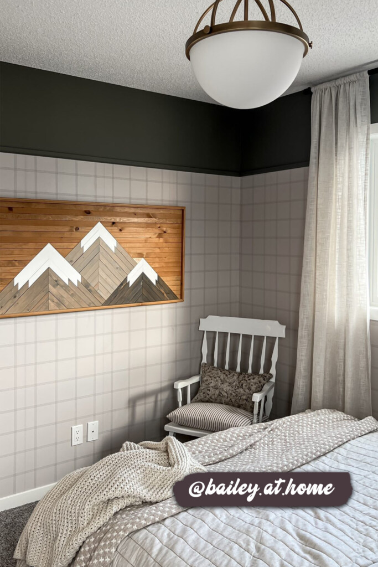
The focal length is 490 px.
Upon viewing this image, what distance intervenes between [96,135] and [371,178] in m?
1.79

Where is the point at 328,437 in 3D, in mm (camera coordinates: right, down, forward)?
(704, 778, 2492)

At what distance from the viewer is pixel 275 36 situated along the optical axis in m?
1.21

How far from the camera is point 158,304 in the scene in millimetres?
3547

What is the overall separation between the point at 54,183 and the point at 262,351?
6.13 ft

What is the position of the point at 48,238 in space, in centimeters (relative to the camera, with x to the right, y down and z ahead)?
(-86, -27, 303)

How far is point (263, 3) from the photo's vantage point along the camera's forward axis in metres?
2.18

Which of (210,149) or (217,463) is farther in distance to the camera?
(210,149)

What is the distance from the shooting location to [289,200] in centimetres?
356

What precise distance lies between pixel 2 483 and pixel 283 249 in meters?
2.41

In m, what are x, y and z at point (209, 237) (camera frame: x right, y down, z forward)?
(0.16, -0.36, 3.80)

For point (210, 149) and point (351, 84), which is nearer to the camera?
point (351, 84)

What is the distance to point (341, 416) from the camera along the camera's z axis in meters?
2.82

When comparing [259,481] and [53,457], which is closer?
[259,481]

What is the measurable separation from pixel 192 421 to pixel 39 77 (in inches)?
92.3

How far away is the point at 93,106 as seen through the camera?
318cm

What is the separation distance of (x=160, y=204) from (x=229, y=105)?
2.14m

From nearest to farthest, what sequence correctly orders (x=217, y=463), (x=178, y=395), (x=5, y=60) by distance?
(x=217, y=463), (x=5, y=60), (x=178, y=395)

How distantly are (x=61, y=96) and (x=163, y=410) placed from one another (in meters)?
2.25

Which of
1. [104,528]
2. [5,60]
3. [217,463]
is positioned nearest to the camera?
[104,528]

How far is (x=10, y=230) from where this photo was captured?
289 cm

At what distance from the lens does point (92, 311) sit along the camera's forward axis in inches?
128

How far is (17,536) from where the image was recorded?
8.81ft
